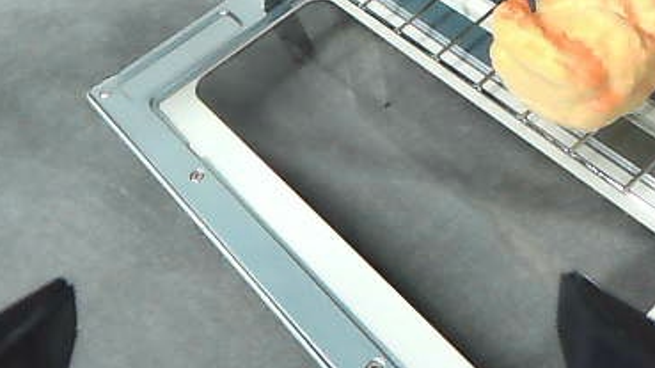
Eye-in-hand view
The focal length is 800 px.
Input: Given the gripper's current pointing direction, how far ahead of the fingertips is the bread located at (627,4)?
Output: The bread located at (627,4): 163 millimeters.
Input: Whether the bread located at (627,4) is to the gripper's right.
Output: Yes
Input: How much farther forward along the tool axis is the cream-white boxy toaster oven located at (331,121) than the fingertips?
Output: 290 millimeters ahead.
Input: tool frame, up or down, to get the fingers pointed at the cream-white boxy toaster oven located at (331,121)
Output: Move down.
